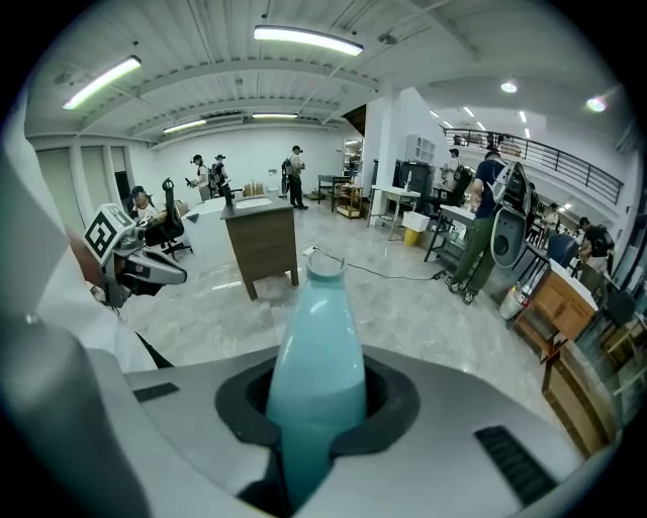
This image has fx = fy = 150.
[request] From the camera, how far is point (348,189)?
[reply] Estimated at 352.4 cm.
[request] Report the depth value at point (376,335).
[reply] About 101.1 cm.
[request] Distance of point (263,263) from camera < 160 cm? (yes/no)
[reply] yes
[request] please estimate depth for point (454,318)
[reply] I'd estimate 108.0 cm.
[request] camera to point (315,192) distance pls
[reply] Roughly 483.7 cm from the viewpoint.
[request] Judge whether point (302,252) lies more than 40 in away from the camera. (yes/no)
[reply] yes
